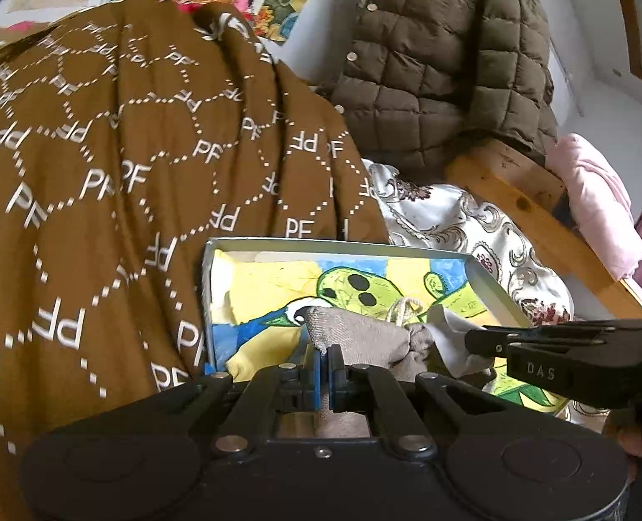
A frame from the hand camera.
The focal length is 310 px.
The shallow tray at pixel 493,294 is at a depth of 380 millimeters.
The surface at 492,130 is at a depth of 464 millimeters.
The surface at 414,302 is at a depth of 344 millimeters.
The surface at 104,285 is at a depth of 166 millimeters.
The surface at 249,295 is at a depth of 270 millimeters.
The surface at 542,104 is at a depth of 433 millimeters.
